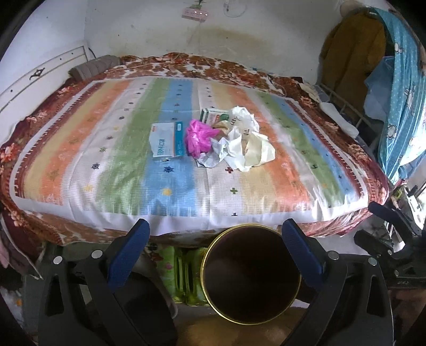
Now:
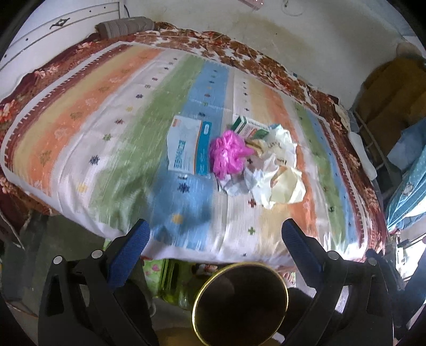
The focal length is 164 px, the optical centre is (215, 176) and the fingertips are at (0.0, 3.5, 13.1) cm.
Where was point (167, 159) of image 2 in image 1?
[151, 153]
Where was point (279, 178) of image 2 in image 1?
[248, 146]
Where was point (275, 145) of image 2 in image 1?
[236, 120]
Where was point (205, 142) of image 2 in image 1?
[180, 136]
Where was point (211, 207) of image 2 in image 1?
[193, 179]
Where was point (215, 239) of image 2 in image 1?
[202, 202]
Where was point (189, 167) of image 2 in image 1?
[170, 154]
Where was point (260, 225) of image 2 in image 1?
[241, 185]
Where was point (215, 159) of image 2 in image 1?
[188, 142]
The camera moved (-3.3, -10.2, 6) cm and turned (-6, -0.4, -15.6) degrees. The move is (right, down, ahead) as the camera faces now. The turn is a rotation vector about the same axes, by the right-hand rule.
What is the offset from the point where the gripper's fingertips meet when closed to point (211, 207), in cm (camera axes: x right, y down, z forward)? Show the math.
In image 1: (193, 179)
Lens distortion: small
Without the rotation = (193, 179) rotated by (6, 0.4, 15.6) degrees = (196, 156)
Disparity in y = 156 − 207 = -51 px
Pixels from centre = 156 − 176 = -20 px
Depth = (focal length × move down − pixels from centre × move ahead) / disparity = (164 × (-10.2) − (-20) × 6) / (-51) = (-1672.8 − (-120)) / (-51) = -1552.8 / (-51) = 30.4 cm
Right of the camera ≈ -0.8 cm
Down from the camera ≈ 5.9 cm
From the fingertips = (right, down, depth) − fingertips = (-0.8, 5.9, 30.4) − (0.0, 3.5, 13.1) = (-0.8, 2.4, 17.3) cm
Between the fingers? no
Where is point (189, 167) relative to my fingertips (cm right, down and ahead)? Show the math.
In image 1: (170, 154)
Lens distortion: small
Without the rotation = (170, 154) rotated by (6, 0.4, 15.6) degrees = (180, 125)
Disparity in y = 125 − 167 = -42 px
Pixels from centre = 125 − 176 = -51 px
Depth = (focal length × move down − pixels from centre × move ahead) / disparity = (164 × (-10.2) − (-51) × 6) / (-42) = (-1672.8 − (-306)) / (-42) = -1366.8 / (-42) = 32.5 cm
Right of the camera ≈ -5.1 cm
Down from the camera ≈ -1.6 cm
From the fingertips = (right, down, depth) − fingertips = (-5.1, -1.6, 32.5) − (0.0, 3.5, 13.1) = (-5.1, -5.1, 19.4) cm
Between the fingers? no
